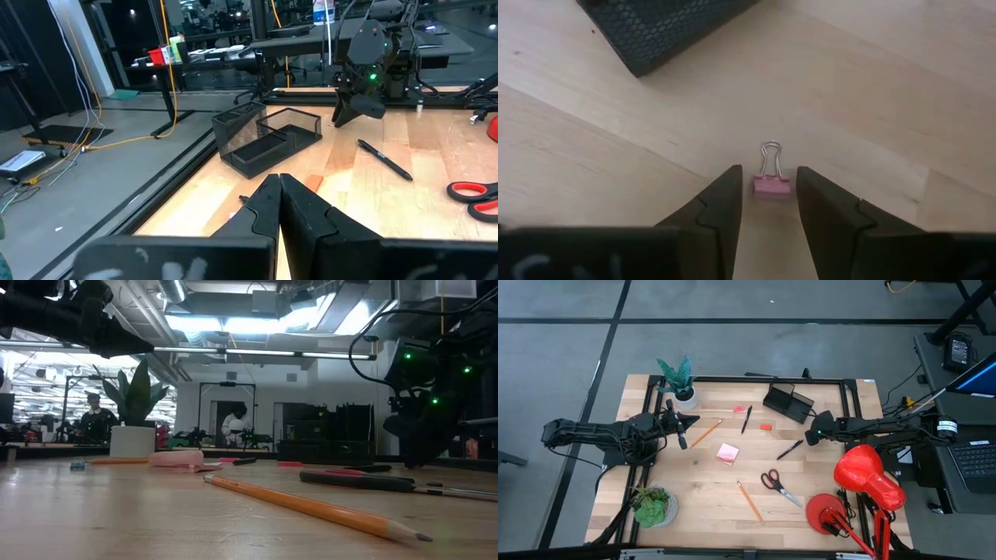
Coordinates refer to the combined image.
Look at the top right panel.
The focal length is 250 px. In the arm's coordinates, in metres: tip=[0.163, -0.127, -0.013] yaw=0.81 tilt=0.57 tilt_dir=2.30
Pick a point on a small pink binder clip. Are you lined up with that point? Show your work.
Small pink binder clip: pixel (772, 185)
Going straight down, the gripper lands at: (770, 182)
Offset right in the image ≈ 0.000 m
Offset up in the image ≈ -0.001 m
Image right, in the arm's axes = (cos(yaw), sin(yaw)) = (cos(0.81), sin(0.81)) = (0.689, 0.724)
Image up, in the arm's axes = (-sin(yaw), cos(yaw)) = (-0.724, 0.689)
Move = offset right × image right + offset up × image up = 0.000 × (0.689, 0.724) + (-0.001) × (-0.724, 0.689) = (0.001, -0.001) m
Target = tip + move = (0.163, -0.127) + (0.001, -0.001) = (0.164, -0.128) m
Length of the move = √(0.001² + (-0.001)²) = 0.001 m
Lined up (within 0.02 m)? 0.001 < 0.02, so yes
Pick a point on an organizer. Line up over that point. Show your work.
Organizer: pixel (661, 28)
Going straight down, the gripper lands at: (770, 182)
Offset right in the image ≈ -0.047 m
Offset up in the image ≈ 0.063 m
Image right, in the arm's axes = (cos(yaw), sin(yaw)) = (cos(0.81), sin(0.81)) = (0.689, 0.724)
Image up, in the arm's axes = (-sin(yaw), cos(yaw)) = (-0.724, 0.689)
Move = offset right × image right + offset up × image up = -0.047 × (0.689, 0.724) + 0.063 × (-0.724, 0.689) = (-0.078, 0.009) m
Target = tip + move = (0.163, -0.127) + (-0.078, 0.009) = (0.085, -0.118) m
Length of the move = √((-0.078)² + 0.009²) = 0.079 m
Lined up before the move (within 0.02 m)? 0.079 ≥ 0.02, so no
